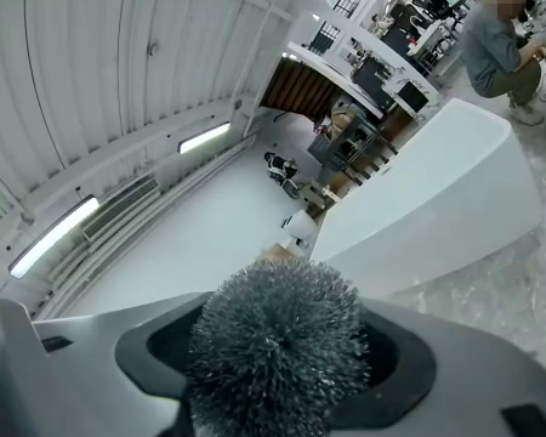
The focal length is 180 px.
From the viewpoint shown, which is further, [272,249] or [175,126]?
[272,249]

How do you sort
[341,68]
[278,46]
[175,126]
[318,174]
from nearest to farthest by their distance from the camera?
[175,126] < [278,46] < [341,68] < [318,174]

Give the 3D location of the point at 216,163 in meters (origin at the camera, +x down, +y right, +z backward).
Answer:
(-1.058, -1.094, -3.350)

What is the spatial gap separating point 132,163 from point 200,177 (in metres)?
1.258

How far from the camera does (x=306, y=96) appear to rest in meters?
3.655

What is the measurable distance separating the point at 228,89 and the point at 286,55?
1475 mm

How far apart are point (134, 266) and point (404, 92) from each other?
4.670 metres

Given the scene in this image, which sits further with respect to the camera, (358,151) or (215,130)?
(358,151)

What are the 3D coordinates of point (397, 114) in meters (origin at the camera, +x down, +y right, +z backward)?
(-1.663, 2.056, -2.389)

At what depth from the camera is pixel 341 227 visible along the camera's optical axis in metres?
1.345

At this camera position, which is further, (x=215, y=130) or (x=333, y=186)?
(x=333, y=186)

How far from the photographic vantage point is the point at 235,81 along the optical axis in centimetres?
259.6

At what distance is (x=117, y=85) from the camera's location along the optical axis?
111.8 cm

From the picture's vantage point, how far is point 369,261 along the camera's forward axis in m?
1.078

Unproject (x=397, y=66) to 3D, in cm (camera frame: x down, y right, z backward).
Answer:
(-218.8, 184.6, -185.1)

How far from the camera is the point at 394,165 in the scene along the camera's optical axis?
1.122m

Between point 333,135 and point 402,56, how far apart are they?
1787mm

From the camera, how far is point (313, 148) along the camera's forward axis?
3497 mm

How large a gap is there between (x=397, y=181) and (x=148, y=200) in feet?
9.773

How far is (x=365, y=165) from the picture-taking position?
310.1 cm

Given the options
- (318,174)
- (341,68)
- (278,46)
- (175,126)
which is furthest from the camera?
(318,174)

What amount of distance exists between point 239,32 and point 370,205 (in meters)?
2.772

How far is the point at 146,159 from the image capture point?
7.079ft
